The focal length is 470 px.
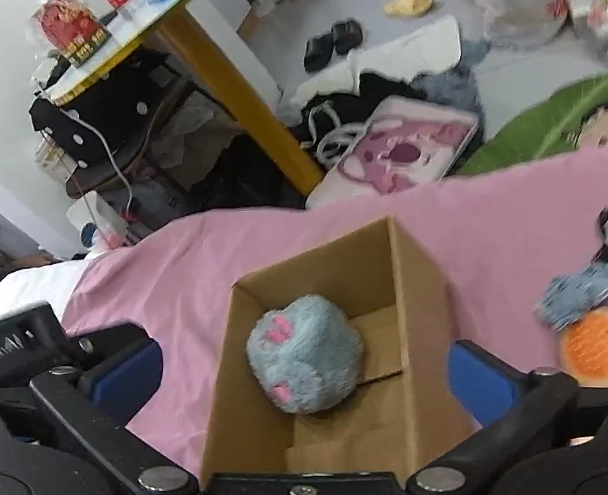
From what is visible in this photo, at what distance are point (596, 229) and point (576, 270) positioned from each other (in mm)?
38

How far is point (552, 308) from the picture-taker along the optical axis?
0.285 meters

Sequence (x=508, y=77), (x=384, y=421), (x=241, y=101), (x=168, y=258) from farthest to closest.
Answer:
(x=508, y=77)
(x=241, y=101)
(x=168, y=258)
(x=384, y=421)

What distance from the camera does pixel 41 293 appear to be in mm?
838

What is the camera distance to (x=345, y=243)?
0.338 metres

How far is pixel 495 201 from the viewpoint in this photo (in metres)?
0.374

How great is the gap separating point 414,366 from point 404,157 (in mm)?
812

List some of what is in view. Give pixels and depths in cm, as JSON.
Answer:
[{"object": "pink bedspread", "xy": [606, 179], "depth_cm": 31.7}, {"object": "open cardboard box", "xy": [417, 274], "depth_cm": 29.9}, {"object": "fluffy grey-blue plush toy", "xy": [306, 360], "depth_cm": 31.9}, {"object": "blue-and-black soft toy", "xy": [600, 268], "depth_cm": 27.4}, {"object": "orange slice-shaped plush", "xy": [596, 347], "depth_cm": 24.1}]

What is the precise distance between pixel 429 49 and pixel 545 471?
58.21 inches

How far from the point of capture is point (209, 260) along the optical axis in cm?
56.1

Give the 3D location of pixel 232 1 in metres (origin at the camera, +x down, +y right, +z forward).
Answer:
(-1.394, -0.408, 2.401)

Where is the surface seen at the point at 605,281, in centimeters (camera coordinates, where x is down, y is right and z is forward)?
(2.4, 19.8, 26.3)

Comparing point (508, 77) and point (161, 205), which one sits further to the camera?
point (161, 205)

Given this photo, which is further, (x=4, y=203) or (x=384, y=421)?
(x=4, y=203)

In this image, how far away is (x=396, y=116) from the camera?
3.553 feet

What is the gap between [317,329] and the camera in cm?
33.2

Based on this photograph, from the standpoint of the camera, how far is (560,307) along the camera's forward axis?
27.9 cm

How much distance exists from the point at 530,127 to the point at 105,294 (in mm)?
926
